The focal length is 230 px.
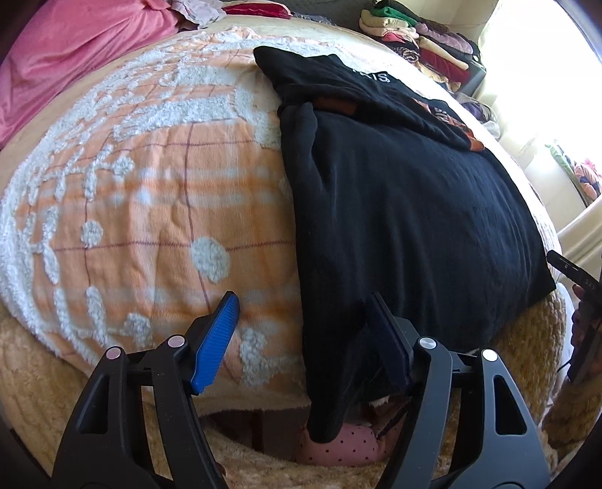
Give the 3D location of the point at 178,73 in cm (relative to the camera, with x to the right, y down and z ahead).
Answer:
(-15.9, -21.8, 21.4)

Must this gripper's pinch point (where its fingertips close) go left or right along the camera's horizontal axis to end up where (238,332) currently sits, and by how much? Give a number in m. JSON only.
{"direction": "left", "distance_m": 0.032}

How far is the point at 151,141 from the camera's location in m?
0.13

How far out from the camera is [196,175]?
0.424ft

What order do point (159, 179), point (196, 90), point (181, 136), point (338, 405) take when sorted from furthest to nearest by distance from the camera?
point (196, 90), point (181, 136), point (159, 179), point (338, 405)

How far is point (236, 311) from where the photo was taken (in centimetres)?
10.8

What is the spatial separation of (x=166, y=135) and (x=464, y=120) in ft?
2.16

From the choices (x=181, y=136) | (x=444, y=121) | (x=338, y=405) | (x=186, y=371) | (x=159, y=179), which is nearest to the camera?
(x=186, y=371)

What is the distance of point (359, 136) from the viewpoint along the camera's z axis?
0.17 m

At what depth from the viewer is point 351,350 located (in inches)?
4.20

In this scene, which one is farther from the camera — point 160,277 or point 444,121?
point 444,121

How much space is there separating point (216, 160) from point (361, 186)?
0.318ft

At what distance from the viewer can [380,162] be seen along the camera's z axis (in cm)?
16.3

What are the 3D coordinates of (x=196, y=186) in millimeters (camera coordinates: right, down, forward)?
(-62, -32, 126)

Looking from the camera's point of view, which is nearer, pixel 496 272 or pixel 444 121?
pixel 496 272

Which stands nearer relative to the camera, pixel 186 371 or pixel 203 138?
pixel 186 371

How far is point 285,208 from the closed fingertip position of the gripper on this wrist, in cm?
5.4

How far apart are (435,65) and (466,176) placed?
181.3 centimetres

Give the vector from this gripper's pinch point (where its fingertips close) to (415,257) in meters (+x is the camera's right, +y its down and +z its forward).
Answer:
(0.076, -0.024, 0.009)

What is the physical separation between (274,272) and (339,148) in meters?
0.10

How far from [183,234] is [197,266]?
2.0 cm

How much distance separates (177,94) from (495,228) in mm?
375

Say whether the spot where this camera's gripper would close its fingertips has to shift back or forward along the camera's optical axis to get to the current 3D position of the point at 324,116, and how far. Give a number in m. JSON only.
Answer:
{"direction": "forward", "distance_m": 0.042}

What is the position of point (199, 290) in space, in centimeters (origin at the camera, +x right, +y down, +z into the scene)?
(-5.1, 2.5, 10.8)

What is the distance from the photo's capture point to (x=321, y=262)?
112mm

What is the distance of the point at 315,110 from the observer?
17.9 centimetres

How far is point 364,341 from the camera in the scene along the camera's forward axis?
112mm
